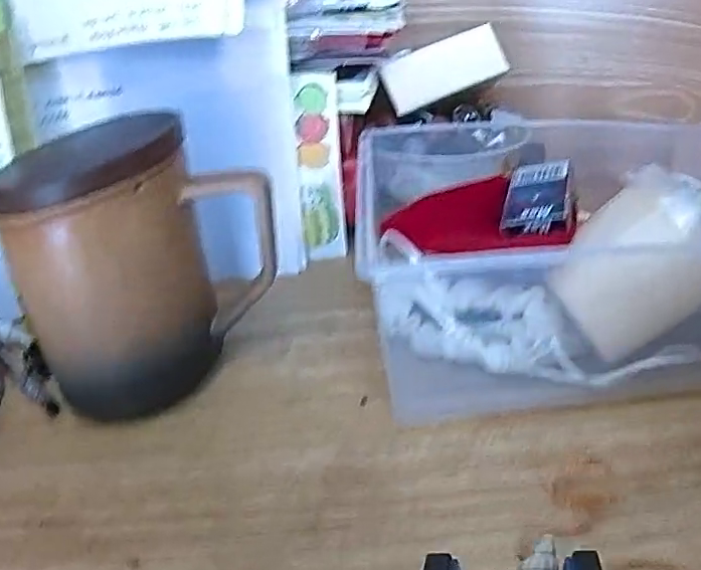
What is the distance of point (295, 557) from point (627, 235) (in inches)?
6.58

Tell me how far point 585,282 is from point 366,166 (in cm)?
12.1

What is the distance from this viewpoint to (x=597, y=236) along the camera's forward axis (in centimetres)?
22.6

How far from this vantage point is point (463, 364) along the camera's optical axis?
222mm

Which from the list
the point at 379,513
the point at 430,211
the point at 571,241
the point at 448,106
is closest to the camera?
the point at 379,513

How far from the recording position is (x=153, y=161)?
225 millimetres

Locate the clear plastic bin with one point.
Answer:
(618, 371)

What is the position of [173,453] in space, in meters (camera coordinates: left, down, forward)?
(0.076, 0.065, 0.244)

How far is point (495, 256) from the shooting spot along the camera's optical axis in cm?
19.6

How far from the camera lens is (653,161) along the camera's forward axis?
334 mm

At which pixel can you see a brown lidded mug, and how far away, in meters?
[115,270], 0.229 meters

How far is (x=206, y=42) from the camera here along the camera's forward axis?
30.0 centimetres

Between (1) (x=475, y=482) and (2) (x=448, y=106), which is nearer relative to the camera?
(1) (x=475, y=482)

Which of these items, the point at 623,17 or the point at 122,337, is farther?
the point at 623,17

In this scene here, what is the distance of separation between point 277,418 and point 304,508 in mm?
51

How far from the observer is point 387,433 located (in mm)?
237

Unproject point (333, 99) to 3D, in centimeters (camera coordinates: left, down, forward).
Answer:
(1.3, -10.2, 33.0)

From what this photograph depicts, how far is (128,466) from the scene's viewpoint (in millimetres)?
241

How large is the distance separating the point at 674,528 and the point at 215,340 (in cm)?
20.8
